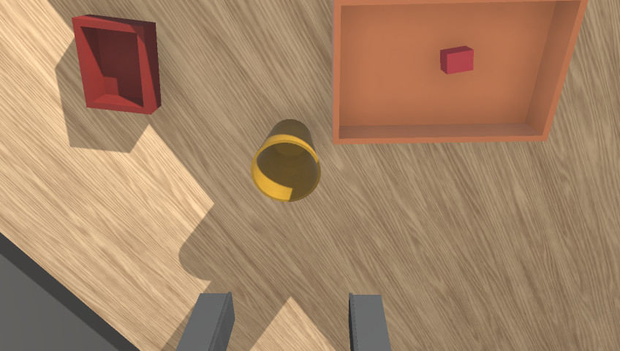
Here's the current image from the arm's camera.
Could you estimate how far the tray seen at 435,102 is from the camera?
45.3 centimetres

Could you estimate how far the block seen at 456,60 is from the camera?
40.6 centimetres

Could you estimate how far the cup seen at 286,163 is from the camera?
47.4 centimetres

Could you estimate how far the spot at 453,136 is from the camera?
43.2 centimetres

Could you estimate how far the spot at 422,93 is from the camera?
44.8 centimetres

Could you estimate how far the spot at 460,223 is from the camera?
53.9 centimetres

